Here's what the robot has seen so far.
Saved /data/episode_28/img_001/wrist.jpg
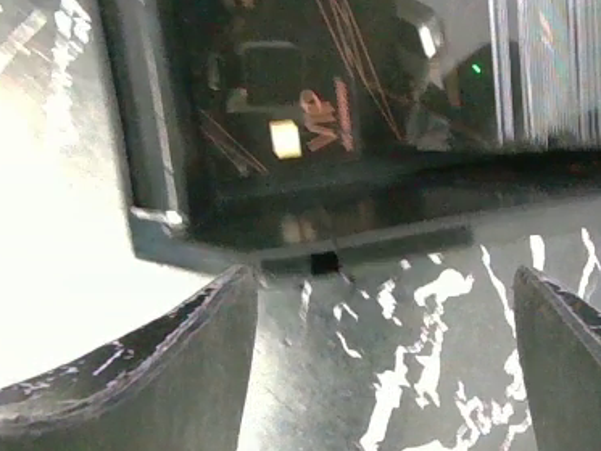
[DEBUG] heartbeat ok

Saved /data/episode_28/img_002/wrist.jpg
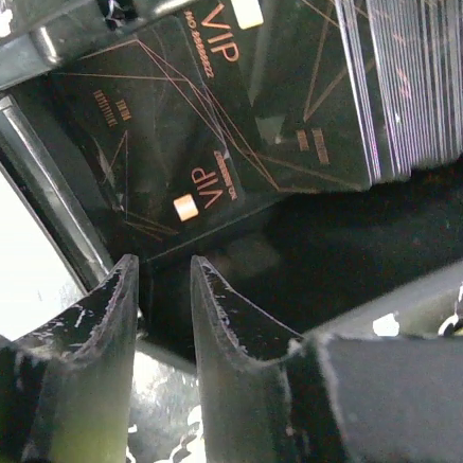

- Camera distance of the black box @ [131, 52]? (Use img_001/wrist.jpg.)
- 7.1 inches.
